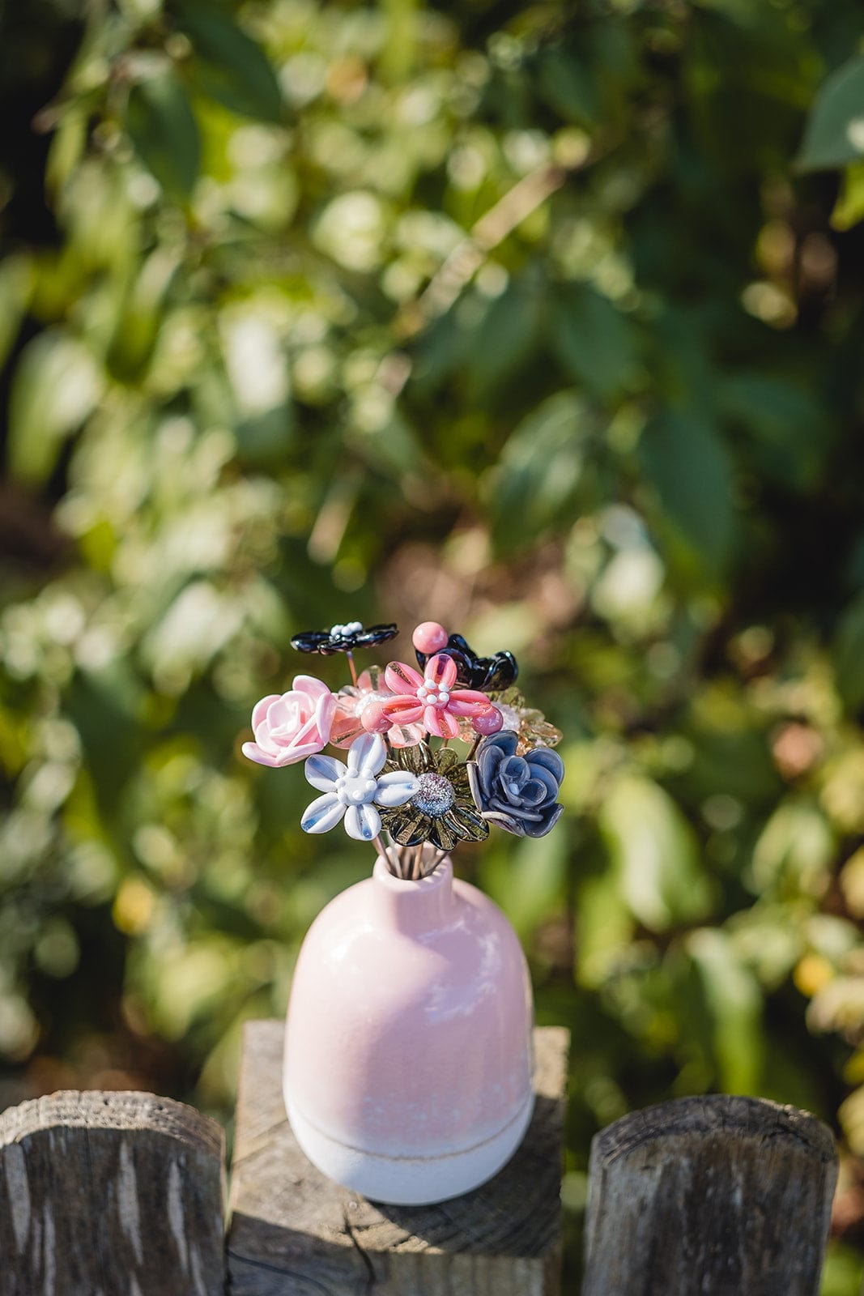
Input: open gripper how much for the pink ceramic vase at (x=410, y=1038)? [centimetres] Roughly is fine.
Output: 8 centimetres
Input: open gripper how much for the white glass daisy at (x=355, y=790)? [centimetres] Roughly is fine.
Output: 4 centimetres
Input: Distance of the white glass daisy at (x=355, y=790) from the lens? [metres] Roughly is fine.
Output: 0.56 metres
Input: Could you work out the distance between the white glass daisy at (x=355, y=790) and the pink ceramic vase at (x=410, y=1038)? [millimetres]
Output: 94 millimetres
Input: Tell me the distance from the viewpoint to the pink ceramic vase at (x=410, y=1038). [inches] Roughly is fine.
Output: 24 inches
